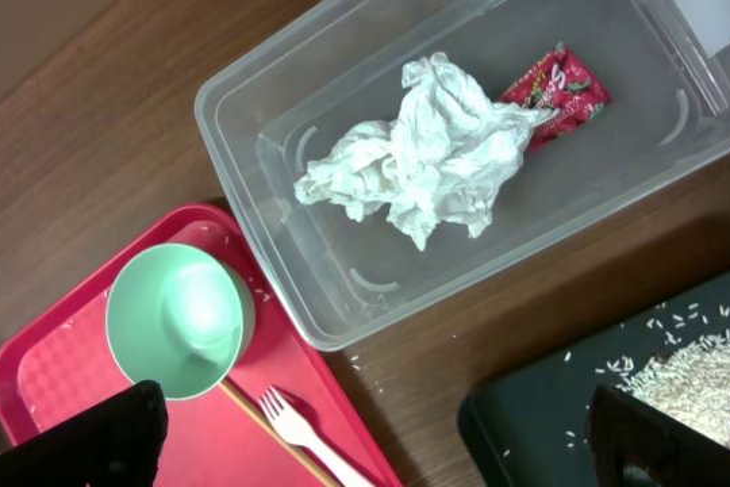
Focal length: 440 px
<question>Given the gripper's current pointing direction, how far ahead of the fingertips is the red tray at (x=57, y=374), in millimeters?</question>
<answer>around 245 millimeters</answer>
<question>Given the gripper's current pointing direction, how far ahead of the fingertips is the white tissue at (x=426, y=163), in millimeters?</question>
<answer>around 229 millimeters</answer>
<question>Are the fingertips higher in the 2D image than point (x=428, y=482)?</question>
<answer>yes</answer>
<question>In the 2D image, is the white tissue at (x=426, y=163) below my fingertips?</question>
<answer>no</answer>
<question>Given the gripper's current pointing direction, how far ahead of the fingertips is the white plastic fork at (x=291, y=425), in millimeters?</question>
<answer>around 189 millimeters</answer>
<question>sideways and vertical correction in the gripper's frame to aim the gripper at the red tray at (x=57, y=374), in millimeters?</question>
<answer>300 millimeters to the left, 210 millimeters down</answer>
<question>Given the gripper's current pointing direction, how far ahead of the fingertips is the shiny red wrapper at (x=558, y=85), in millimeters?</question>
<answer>around 254 millimeters</answer>
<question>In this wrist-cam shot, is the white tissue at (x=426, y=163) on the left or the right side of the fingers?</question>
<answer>right</answer>
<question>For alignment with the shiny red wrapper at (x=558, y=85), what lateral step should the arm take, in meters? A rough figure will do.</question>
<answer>0.13 meters to the right</answer>
